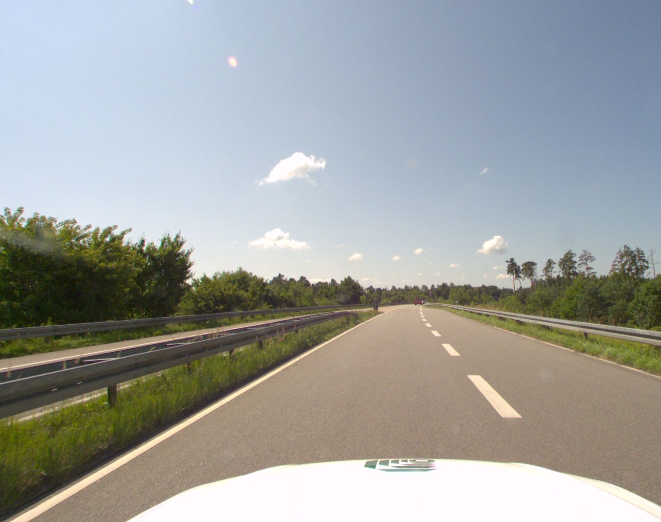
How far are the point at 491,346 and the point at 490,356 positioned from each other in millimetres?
2361

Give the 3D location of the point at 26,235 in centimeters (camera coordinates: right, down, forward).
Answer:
(-1194, -89, 1946)

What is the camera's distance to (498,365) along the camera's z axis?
9003 millimetres

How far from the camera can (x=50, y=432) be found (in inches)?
189

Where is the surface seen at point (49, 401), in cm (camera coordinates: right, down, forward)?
(-265, 136, 451)

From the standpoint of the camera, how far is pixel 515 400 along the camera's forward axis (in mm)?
5766

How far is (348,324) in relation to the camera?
2310 cm

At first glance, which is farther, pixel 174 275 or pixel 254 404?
pixel 174 275

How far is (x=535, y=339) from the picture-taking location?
1451 centimetres

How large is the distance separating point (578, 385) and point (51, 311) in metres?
18.8

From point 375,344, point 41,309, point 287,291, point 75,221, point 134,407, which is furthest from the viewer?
point 287,291

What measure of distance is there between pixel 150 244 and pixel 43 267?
9.05 metres

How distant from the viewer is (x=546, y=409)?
5321mm

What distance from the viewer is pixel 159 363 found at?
6.36m

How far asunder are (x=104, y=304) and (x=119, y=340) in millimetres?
4711

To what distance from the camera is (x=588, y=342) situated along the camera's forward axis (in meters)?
11.5

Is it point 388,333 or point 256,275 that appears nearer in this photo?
point 388,333

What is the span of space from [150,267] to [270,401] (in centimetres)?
2238

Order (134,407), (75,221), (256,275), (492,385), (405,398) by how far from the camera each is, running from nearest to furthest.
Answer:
1. (134,407)
2. (405,398)
3. (492,385)
4. (75,221)
5. (256,275)

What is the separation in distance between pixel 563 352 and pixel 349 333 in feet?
32.7

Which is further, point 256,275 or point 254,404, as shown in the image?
point 256,275

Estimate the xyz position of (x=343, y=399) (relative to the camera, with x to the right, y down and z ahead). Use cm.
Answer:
(23, 211, 651)

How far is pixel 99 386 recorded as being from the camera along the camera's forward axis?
5.18m
